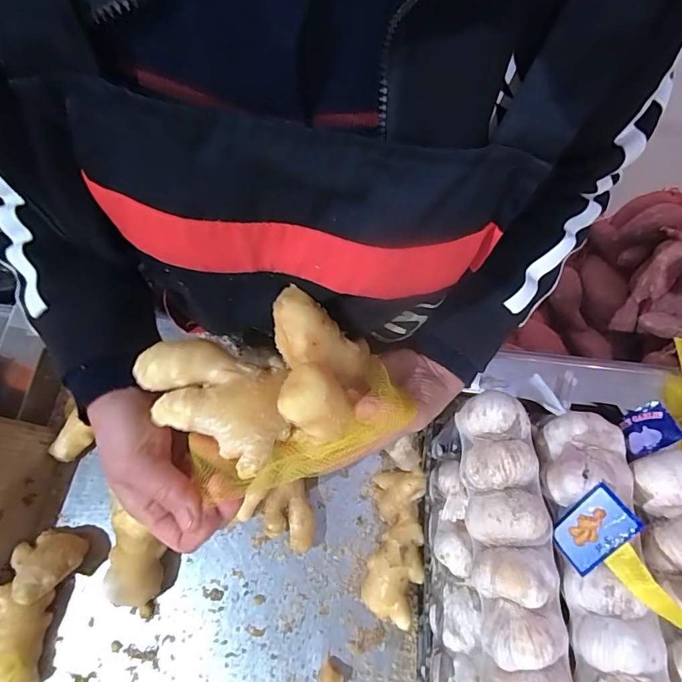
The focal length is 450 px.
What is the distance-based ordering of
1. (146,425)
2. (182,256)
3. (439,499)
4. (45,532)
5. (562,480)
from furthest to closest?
(45,532)
(439,499)
(562,480)
(146,425)
(182,256)

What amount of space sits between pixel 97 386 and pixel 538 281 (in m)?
0.347

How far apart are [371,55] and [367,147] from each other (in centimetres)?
3.6

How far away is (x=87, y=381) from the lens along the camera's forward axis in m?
0.312

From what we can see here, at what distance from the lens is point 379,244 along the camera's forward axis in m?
0.235

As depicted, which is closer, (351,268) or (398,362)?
(351,268)

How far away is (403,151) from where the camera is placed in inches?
8.15

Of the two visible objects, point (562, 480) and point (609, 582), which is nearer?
point (609, 582)

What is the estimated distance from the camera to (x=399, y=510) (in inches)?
17.94

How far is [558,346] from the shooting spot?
935 mm

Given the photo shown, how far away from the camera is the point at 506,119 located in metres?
0.203

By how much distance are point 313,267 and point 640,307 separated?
3.079 ft

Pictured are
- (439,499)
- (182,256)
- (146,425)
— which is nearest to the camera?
(182,256)

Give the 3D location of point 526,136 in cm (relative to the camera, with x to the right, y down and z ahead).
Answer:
(8.7, -9.5, 20.5)

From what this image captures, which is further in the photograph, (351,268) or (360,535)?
(360,535)

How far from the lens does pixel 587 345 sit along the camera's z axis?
3.136 feet

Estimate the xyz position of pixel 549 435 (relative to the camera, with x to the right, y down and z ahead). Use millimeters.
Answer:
(182, 82, 384)

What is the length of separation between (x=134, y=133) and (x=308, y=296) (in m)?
0.127

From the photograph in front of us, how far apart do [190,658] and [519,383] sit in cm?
43.6

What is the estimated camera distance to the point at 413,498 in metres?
0.453

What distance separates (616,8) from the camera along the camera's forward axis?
173mm

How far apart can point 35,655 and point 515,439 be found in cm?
49.0

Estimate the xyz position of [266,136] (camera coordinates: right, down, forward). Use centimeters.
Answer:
(-3.3, -9.3, 20.6)
